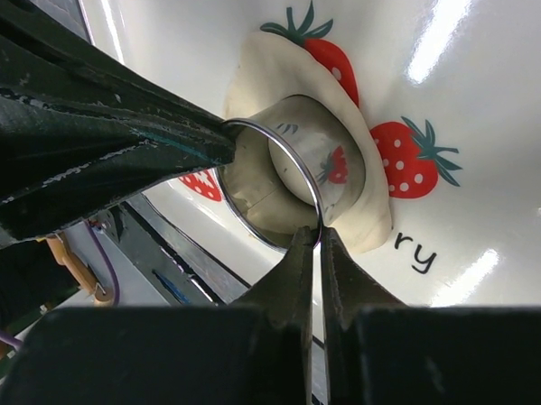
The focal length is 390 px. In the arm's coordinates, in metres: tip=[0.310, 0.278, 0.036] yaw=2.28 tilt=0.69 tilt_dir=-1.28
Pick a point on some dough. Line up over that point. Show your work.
Dough: pixel (281, 73)
Where the gripper would land: (351, 206)
Error right in the picture ≈ -0.040 m
Error up in the picture ≈ 0.047 m
Picture right, in the arm's axes = (cos(yaw), sin(yaw)) = (cos(2.28), sin(2.28)) = (-0.651, 0.759)
Picture up, in the arm's axes = (-sin(yaw), cos(yaw)) = (-0.759, -0.651)
Move = error right × picture right + error up × picture up = -0.040 × (-0.651, 0.759) + 0.047 × (-0.759, -0.651) = (-0.010, -0.061) m
Goal = tip + move = (0.310, 0.278) + (-0.010, -0.061) = (0.300, 0.217) m
Distance to move = √((-0.010)² + (-0.061)²) = 0.062 m
Lined up before moving (within 0.02 m)? 0.062 ≥ 0.02, so no
